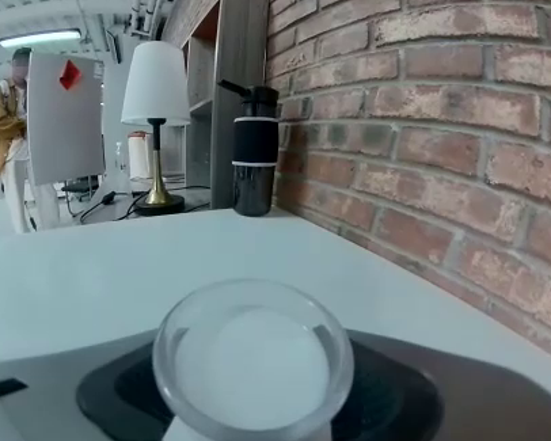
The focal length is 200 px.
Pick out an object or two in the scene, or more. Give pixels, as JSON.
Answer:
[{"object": "cup", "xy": [250, 387]}]

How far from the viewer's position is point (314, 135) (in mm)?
389

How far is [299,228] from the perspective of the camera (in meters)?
0.38

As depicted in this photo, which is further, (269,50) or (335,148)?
(269,50)

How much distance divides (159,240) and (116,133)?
3940 millimetres

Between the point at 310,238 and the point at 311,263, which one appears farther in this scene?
the point at 310,238

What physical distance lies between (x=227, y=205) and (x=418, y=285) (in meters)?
0.45

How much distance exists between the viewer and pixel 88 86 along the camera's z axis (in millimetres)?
908

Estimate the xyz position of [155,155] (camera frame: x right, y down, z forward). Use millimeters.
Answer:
(-276, -156, 420)

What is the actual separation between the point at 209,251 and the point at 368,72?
0.36 m

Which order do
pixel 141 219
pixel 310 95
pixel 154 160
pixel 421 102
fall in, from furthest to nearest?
pixel 154 160
pixel 310 95
pixel 141 219
pixel 421 102

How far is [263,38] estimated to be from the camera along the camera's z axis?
43.9cm

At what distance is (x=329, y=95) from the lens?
34.4cm

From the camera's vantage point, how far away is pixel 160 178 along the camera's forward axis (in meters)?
0.44

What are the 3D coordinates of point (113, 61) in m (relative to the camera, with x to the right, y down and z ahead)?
(-2.788, -2.922, 2.491)

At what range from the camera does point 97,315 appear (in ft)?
0.43

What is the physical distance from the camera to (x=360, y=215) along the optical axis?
331 millimetres

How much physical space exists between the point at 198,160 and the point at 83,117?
1137 mm
